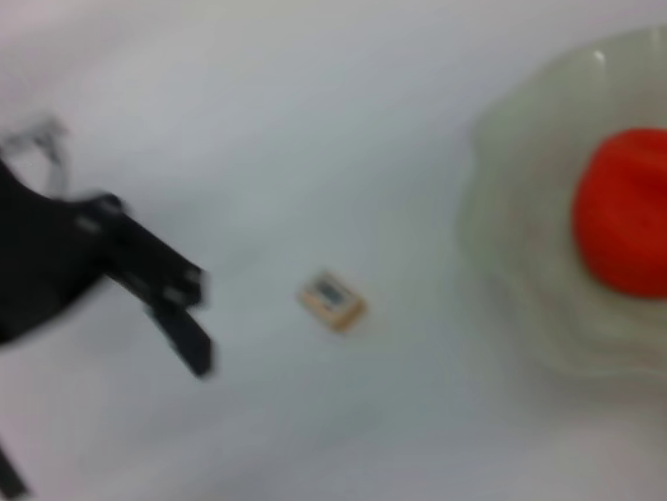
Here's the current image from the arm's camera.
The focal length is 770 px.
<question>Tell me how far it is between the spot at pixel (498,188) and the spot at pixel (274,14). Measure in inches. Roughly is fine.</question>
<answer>11 in</answer>
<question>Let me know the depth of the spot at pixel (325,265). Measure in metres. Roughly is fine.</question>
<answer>0.45 m</answer>
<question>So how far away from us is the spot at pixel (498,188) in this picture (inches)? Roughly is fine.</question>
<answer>16 in</answer>
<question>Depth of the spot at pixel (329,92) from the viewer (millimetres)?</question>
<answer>542 mm</answer>
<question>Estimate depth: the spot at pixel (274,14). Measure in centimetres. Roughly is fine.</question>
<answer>61 cm</answer>
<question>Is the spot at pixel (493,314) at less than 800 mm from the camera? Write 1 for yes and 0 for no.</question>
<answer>1</answer>
